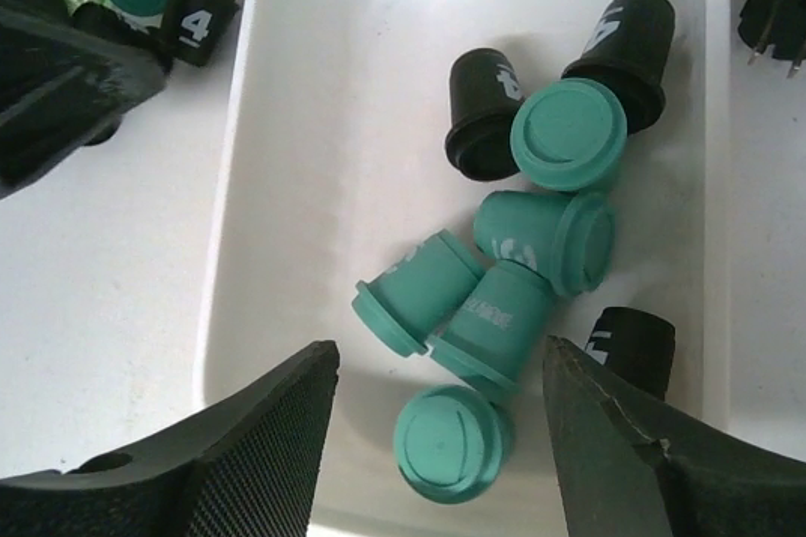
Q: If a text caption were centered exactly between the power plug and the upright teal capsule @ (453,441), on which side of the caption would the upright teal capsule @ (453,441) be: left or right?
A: left
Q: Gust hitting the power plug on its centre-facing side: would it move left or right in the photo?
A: right
